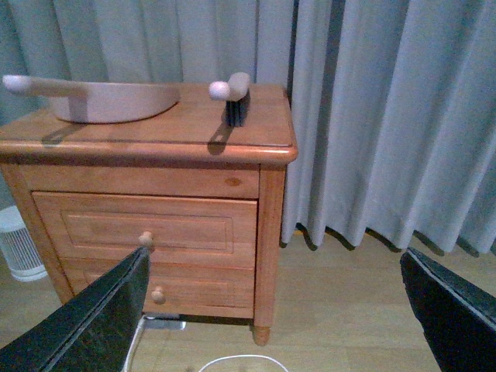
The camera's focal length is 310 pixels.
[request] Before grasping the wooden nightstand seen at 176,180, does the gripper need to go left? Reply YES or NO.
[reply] YES.
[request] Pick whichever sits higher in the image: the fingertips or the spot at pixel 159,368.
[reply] In the image, the fingertips appear higher than the spot at pixel 159,368.
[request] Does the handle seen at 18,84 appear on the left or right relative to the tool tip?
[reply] Confirmed: left.
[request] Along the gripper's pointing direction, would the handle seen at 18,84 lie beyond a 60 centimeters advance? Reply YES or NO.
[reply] NO.
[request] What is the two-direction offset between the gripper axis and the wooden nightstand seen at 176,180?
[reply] It's 116 millimeters left and 150 millimeters down in the gripper's frame.
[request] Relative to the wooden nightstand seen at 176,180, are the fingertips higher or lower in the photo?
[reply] In the photo, the fingertips appear lower than the wooden nightstand seen at 176,180.
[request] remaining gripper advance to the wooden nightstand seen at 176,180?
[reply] About 331 millimeters.
